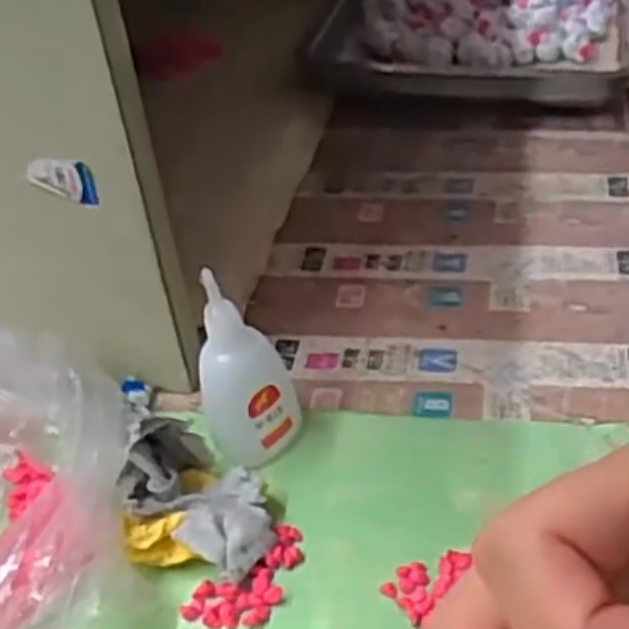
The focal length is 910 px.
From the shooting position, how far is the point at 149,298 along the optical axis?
1.478 feet

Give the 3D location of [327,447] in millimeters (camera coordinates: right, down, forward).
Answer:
(6, 64, 435)

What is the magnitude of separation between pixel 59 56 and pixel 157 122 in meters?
0.278

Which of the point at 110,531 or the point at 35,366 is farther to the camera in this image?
the point at 35,366

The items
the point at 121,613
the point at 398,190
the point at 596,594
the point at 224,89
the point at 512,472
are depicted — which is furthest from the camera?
the point at 224,89

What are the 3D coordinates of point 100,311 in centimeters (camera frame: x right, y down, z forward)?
(-10.3, 0.1, 45.9)

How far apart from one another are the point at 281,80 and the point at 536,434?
378 mm

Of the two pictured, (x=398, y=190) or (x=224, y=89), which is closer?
(x=398, y=190)

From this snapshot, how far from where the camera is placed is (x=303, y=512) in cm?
40.3

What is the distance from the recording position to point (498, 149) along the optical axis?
2.097 ft

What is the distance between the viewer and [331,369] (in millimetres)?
484

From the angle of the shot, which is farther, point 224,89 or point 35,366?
point 224,89

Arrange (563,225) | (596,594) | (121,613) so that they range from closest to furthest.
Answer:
(596,594) < (121,613) < (563,225)

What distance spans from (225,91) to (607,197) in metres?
0.286

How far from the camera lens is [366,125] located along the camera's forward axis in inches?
27.00

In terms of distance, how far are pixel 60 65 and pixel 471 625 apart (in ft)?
1.028

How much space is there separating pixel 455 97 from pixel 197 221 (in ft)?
0.670

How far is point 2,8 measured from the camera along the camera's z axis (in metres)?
0.393

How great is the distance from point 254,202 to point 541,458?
0.958 feet

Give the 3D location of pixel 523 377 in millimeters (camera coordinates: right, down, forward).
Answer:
(107, 32, 459)

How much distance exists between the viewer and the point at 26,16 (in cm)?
39.1

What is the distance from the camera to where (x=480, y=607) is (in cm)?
15.9

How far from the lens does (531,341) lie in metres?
0.481
